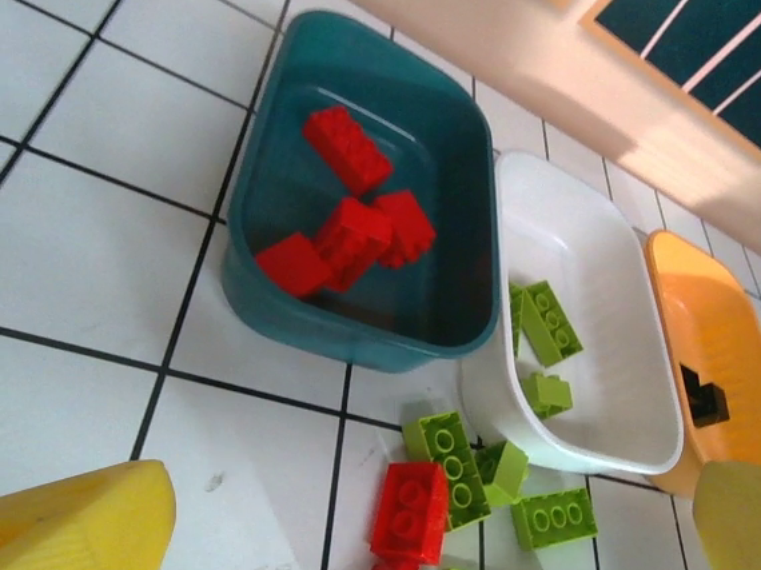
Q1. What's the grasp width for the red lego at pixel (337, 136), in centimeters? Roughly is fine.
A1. That'd be about 3 centimeters.

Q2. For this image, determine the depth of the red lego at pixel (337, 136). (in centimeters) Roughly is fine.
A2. Its depth is about 37 centimeters.

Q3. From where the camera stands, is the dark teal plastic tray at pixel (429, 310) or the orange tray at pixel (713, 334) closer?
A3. That would be the dark teal plastic tray.

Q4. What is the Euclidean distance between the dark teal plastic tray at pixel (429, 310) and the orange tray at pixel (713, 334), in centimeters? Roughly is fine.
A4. About 36 centimeters apart.

